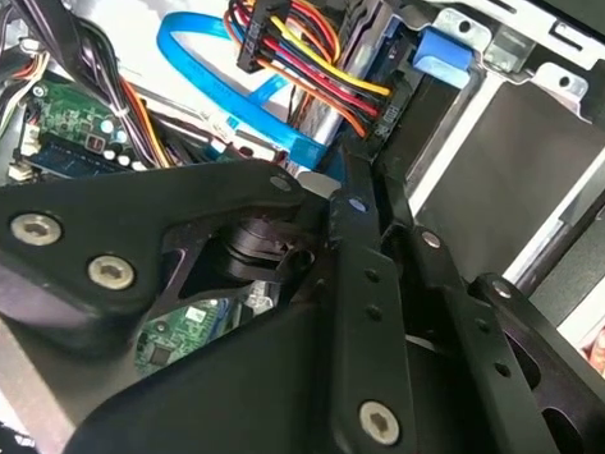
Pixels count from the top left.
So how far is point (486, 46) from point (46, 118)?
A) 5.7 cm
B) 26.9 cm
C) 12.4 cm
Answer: B) 26.9 cm
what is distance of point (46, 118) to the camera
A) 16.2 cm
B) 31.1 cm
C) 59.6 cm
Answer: B) 31.1 cm
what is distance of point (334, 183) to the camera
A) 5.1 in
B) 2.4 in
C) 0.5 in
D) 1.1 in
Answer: A) 5.1 in
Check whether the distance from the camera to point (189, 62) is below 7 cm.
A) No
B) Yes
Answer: A) No
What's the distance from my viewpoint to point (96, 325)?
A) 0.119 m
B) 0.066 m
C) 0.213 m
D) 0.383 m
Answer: B) 0.066 m
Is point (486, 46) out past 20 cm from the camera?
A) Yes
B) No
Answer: B) No
